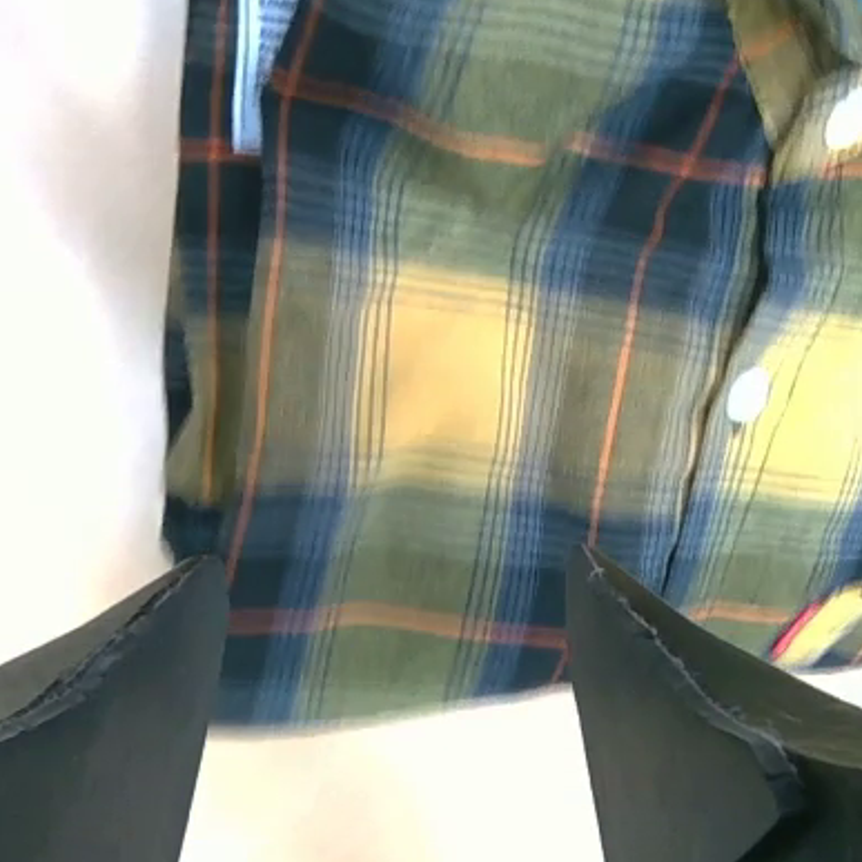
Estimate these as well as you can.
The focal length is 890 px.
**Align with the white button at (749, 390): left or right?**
Right.

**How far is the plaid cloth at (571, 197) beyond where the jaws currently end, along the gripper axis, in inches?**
4.3 inches.

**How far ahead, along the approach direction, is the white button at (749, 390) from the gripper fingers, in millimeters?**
89 millimeters.

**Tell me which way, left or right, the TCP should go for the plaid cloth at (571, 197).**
Right.

